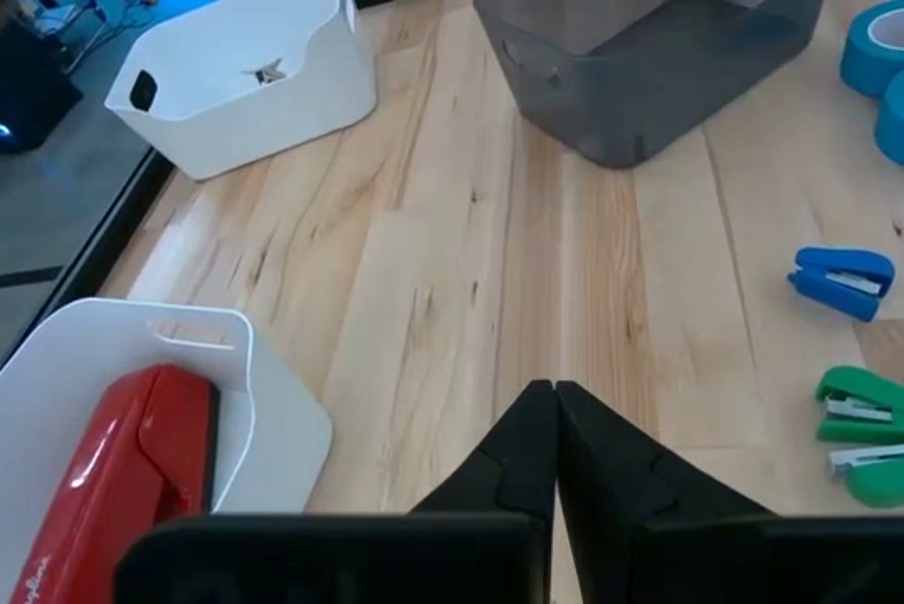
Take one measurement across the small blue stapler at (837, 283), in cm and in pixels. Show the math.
Physical span ≈ 2.6 cm
Edges: (828, 304), (852, 250)
Apparent span = √((852 − 828)² + (304 − 250)²) = 59 px
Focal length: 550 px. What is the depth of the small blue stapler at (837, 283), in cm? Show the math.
Depth = focal length × physical span ÷ apparent span = 550 × 2.6 ÷ 59 = 24.2 cm
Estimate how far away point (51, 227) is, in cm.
226.0
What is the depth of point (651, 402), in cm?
24.3
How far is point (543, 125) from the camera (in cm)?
37.1
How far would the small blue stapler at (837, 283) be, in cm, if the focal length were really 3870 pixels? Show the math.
Depth = focal length × physical span ÷ apparent span = 3870 × 2.6 ÷ 59 = 170.5 cm
